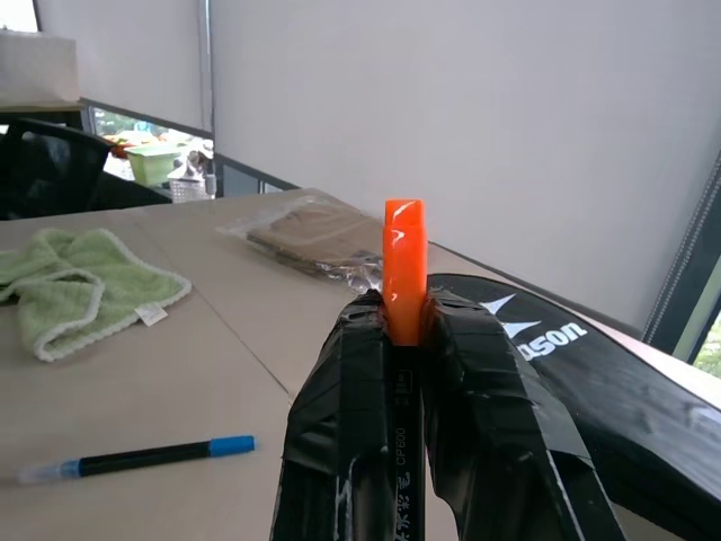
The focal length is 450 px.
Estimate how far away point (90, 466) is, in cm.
29.0
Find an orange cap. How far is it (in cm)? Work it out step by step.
Pixel: (403, 265)
Endpoints: (405, 200), (405, 345)
Apparent size = 345 - 200 = 145 px
Actual size ≈ 3.2 cm
Depth = focal length × actual size / apparent size = 450 × 3.2 / 145 = 9.9 cm
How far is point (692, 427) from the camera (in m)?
0.349
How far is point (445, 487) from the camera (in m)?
0.068
